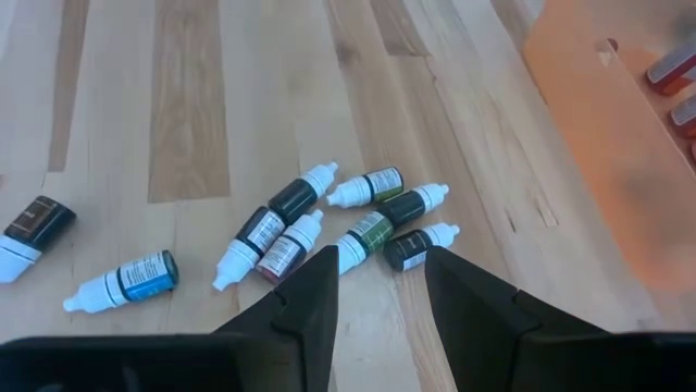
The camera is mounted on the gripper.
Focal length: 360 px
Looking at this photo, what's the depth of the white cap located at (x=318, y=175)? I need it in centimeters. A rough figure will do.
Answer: 21
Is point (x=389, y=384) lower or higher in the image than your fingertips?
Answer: lower
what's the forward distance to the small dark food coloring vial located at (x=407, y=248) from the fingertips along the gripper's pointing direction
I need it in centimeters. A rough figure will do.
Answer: 8
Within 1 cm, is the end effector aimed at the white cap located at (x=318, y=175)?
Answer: no
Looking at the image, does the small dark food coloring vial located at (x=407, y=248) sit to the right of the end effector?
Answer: yes
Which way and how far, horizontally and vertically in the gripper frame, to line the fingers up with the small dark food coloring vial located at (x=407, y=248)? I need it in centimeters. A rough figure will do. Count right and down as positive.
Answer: (2, 4)
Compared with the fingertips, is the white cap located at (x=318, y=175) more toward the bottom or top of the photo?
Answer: top
